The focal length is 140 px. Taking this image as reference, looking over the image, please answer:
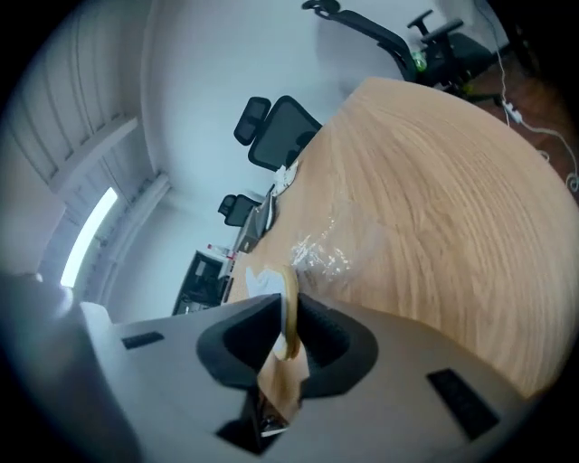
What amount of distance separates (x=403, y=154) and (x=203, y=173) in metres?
2.331

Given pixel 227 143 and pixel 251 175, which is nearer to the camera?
pixel 227 143

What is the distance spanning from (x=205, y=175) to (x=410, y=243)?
2.371m

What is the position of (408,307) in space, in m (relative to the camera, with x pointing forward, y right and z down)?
(0.076, 0.091, 0.059)

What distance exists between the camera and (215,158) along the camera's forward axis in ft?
5.099

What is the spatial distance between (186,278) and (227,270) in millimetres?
1243

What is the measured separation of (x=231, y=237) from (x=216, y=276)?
0.880 meters

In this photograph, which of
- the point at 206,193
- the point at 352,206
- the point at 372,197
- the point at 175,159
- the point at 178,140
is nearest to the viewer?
the point at 372,197

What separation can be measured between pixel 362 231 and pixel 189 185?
2.767 metres

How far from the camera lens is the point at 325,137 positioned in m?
0.404

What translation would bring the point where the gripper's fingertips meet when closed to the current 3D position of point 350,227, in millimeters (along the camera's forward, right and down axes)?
(63, 86, -56)

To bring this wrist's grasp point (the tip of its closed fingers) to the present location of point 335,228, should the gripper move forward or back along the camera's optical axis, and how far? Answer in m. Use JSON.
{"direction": "forward", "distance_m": 0.090}

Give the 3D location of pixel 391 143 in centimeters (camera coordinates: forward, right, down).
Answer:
(14.9, 14.5, -12.3)

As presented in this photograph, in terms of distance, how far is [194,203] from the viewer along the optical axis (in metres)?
2.426

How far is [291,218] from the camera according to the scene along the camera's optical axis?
1.203 feet

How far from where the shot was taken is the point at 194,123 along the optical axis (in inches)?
44.86

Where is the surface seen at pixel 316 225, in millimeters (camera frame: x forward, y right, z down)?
(246, 48, -7)

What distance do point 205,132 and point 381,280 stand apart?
1945mm

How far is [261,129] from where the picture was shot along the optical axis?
82.5 cm

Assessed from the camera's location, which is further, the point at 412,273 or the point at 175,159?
the point at 175,159

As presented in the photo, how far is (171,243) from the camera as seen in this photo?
2180 mm

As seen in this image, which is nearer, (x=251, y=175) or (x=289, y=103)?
(x=289, y=103)

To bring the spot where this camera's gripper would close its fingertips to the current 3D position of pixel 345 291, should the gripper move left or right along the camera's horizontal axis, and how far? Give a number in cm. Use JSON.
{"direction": "right", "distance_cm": 6.7}

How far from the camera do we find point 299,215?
32.8cm

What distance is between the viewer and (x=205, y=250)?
8.249ft

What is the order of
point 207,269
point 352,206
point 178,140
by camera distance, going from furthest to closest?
1. point 207,269
2. point 178,140
3. point 352,206

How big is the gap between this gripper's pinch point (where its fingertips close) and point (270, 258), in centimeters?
27.6
